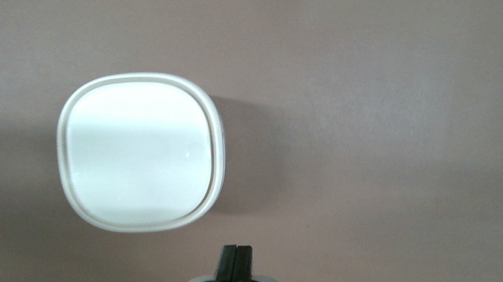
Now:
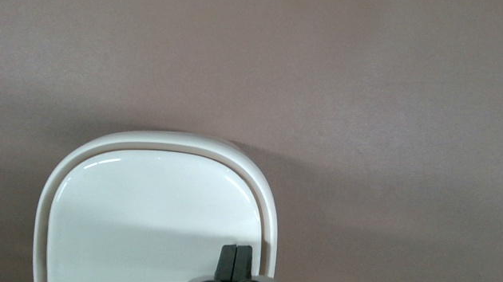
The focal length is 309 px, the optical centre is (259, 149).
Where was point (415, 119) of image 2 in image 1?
[346, 59]
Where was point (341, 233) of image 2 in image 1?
[298, 157]
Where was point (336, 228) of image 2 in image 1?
[294, 153]
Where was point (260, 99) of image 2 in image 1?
[220, 57]
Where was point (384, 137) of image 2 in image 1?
[322, 76]
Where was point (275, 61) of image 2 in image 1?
[228, 27]
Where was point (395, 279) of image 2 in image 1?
[347, 190]
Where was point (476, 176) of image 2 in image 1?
[402, 100]
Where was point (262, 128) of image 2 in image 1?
[224, 80]
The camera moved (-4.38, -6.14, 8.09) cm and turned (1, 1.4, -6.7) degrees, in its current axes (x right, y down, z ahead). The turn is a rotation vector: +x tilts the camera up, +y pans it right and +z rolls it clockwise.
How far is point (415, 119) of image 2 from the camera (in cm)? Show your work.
Same point in image 1: (346, 59)
Lens distortion: small
Without the rotation = (346, 59) rotated by (-1, -1.4, 6.7) degrees = (347, 76)
Shift in x = 347 - 415 = -68 px
Pixels from centre = 347 - 259 = 88 px
Depth = (focal length · move right - pixels from centre · move ahead) / shift = (309 · (-4.38) - 88 · 8.09) / (-68) = (-1353.42 - 711.92) / (-68) = -2065.34 / (-68) = 30.4 cm
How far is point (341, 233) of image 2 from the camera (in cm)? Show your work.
Same point in image 1: (298, 157)
Lens distortion: small
Without the rotation = (298, 157) rotated by (-1, -1.4, 6.7) degrees = (289, 166)
Shift in y = 166 - 233 = -67 px
Pixels from centre = 166 - 149 = 17 px
Depth = (focal length · move down - pixels from centre · move ahead) / shift = (309 · (-6.14) - 17 · 8.09) / (-67) = (-1897.26 - 137.53) / (-67) = -2034.79 / (-67) = 30.4 cm
